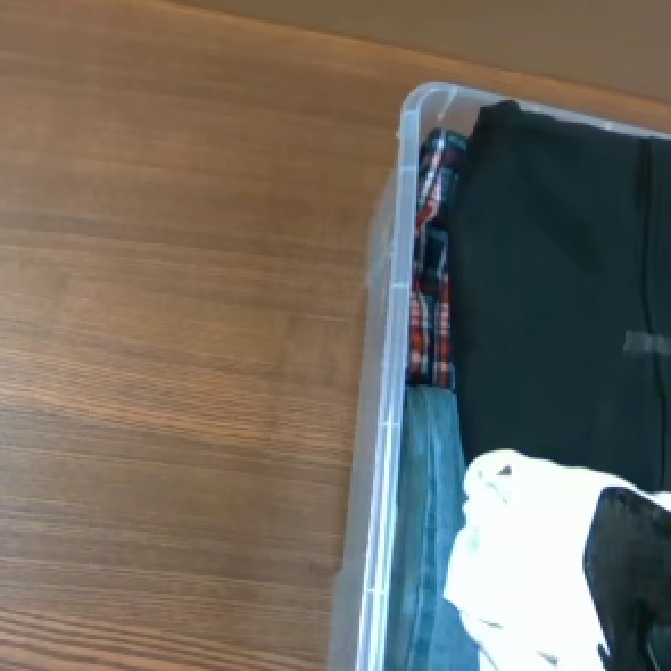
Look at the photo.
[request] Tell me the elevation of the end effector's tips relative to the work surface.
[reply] 15.6 inches.
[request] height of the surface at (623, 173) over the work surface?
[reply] 5.8 inches.
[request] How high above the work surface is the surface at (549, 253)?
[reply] 4.9 inches.
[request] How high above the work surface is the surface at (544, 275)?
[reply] 4.8 inches.
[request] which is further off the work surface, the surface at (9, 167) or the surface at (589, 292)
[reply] The surface at (589, 292).
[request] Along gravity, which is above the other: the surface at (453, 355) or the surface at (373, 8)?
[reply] The surface at (453, 355).
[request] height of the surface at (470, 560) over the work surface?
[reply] 4.3 inches.
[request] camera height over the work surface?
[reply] 19.5 inches.
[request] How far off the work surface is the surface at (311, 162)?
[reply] 0.0 inches.
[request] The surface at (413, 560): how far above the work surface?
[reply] 3.4 inches.
